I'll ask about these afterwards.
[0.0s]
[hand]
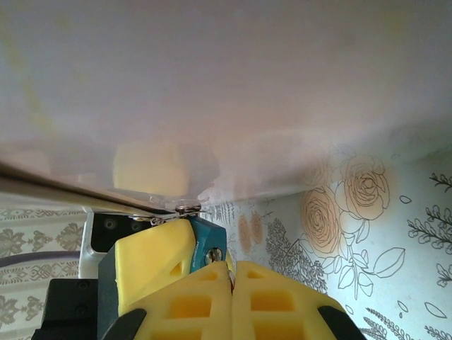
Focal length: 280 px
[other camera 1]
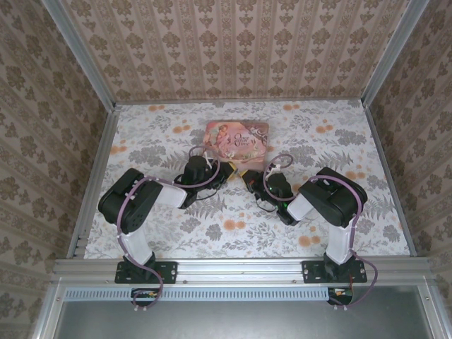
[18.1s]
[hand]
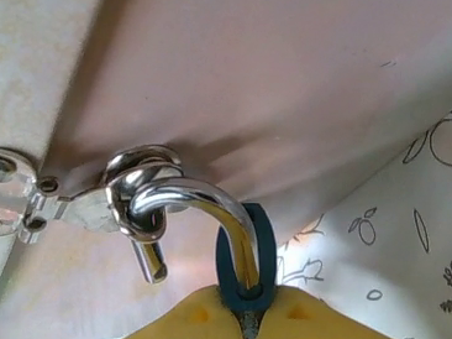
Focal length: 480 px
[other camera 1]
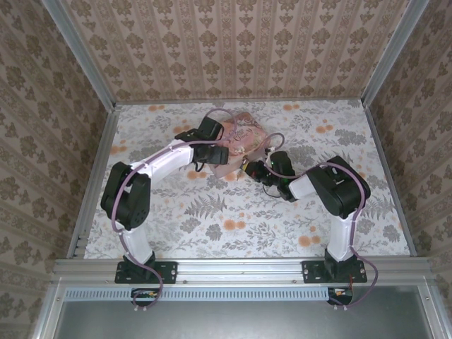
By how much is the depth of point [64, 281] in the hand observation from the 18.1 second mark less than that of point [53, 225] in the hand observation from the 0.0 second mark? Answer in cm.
53.7 centimetres.
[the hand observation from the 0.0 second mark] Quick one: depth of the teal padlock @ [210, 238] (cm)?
11.1 centimetres.
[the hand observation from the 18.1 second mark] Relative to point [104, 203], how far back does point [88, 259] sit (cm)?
2.9 centimetres.
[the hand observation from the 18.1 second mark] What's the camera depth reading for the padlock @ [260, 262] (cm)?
9.0 centimetres.
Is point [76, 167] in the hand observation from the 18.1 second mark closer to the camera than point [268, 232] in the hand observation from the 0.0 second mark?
Yes.
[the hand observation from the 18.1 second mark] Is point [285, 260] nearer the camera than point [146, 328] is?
No.
